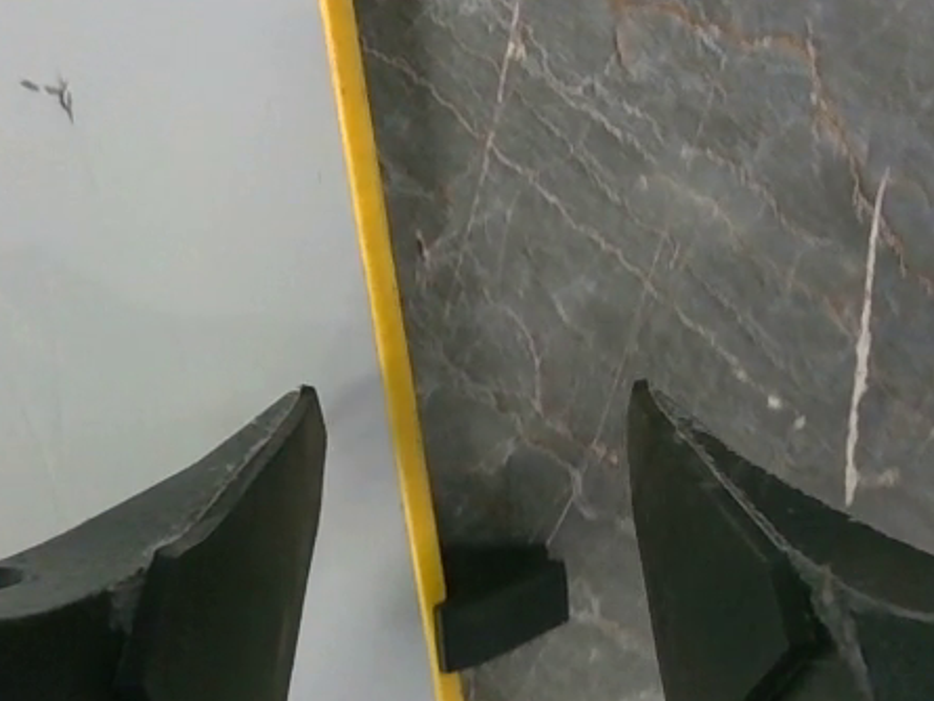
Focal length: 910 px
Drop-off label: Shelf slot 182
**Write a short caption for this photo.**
Gripper above a yellow-edged panel on marble

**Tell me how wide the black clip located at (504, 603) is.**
Roughly 0.026 m

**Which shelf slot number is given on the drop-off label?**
The label gives shelf slot 182.

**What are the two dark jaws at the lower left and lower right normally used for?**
Grasping and holding objects

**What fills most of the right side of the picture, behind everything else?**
It is a dark grey, marble-like surface with pale and rusty veins.

